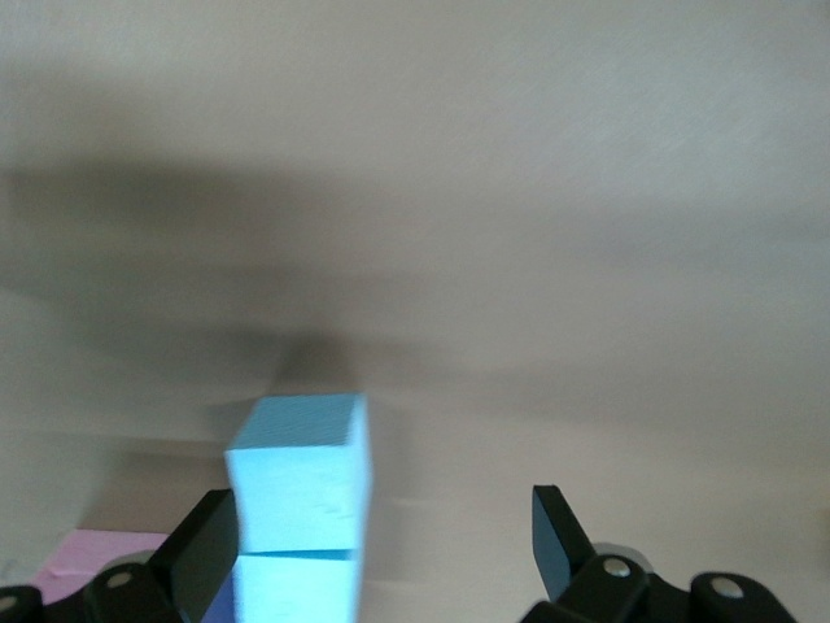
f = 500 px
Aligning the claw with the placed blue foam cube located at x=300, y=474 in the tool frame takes 1.8 inches left and 1.1 inches down.
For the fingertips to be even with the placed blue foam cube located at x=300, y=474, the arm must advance 3.0 inches.
